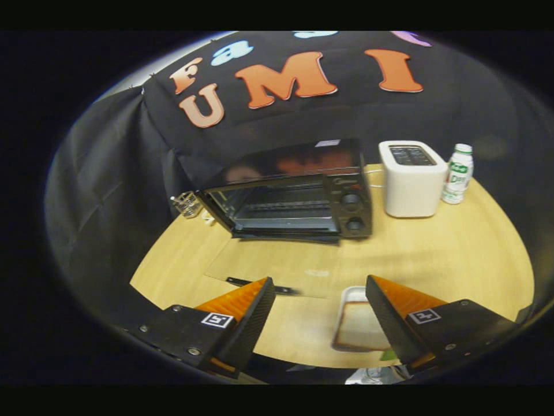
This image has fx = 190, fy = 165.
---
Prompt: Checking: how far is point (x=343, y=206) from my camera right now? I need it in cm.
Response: approx. 28 cm

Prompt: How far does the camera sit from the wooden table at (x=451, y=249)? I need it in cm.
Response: approx. 24 cm

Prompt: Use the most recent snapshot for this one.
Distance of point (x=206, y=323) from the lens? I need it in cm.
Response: approx. 7 cm

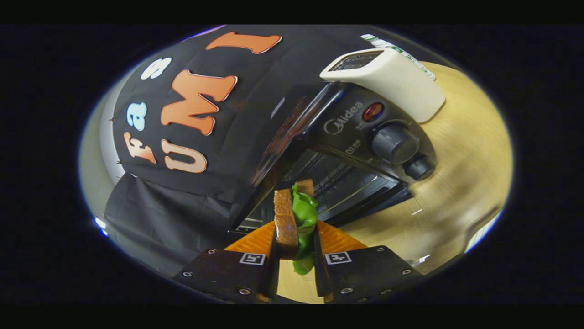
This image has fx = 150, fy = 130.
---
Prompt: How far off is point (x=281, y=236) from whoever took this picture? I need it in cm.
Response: approx. 10 cm

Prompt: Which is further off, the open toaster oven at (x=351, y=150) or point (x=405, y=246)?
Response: point (x=405, y=246)

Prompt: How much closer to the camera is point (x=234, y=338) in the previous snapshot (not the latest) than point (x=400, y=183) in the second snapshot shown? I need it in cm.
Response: 9 cm

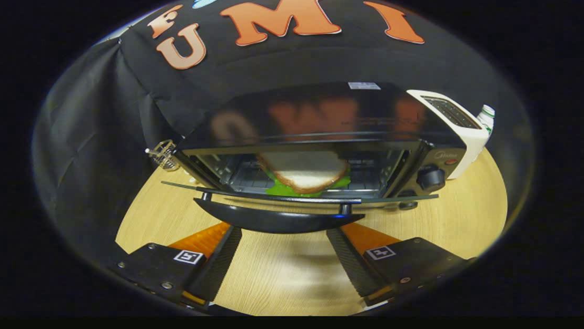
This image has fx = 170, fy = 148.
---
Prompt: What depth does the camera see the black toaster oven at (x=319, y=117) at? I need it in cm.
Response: approx. 21 cm

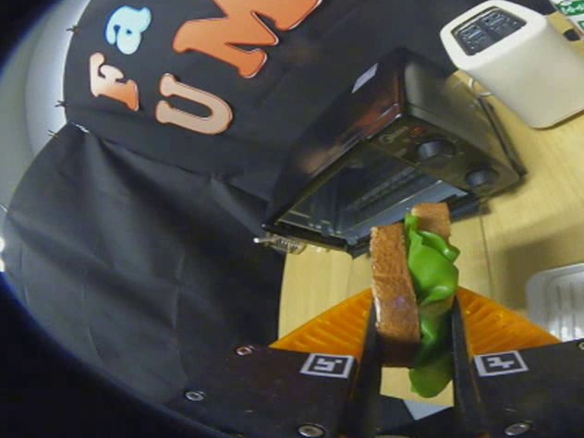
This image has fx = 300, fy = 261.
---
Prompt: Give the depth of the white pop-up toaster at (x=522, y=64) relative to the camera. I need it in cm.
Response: approx. 20 cm

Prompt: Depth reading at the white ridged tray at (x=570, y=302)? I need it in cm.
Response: approx. 16 cm

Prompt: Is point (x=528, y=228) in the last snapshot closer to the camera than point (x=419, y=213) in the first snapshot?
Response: yes

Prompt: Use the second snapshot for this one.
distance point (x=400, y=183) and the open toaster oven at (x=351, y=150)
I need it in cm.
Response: approx. 11 cm

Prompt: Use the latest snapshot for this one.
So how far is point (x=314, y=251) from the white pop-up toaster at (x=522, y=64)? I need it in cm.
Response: approx. 69 cm

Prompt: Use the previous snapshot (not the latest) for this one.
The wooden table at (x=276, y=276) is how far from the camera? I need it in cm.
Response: approx. 22 cm

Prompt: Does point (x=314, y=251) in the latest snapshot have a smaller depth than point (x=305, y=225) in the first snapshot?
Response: no

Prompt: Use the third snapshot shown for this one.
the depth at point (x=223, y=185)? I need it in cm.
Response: approx. 31 cm

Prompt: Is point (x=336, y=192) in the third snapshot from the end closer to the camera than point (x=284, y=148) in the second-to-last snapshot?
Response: no

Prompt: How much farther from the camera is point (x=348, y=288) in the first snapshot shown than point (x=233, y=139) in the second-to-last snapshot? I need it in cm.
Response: 6 cm

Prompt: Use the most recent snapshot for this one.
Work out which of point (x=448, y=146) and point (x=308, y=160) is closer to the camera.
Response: point (x=448, y=146)

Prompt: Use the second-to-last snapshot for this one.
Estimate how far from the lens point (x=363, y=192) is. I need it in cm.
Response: approx. 27 cm

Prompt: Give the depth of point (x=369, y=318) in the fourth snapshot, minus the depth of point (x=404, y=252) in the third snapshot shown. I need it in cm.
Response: 4 cm

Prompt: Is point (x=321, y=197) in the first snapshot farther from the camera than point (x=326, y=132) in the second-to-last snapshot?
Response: yes

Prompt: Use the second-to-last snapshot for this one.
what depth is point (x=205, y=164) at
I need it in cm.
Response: approx. 26 cm

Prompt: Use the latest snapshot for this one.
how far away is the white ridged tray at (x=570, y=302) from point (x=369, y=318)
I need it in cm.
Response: approx. 20 cm

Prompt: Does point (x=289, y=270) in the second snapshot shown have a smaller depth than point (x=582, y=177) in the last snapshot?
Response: no

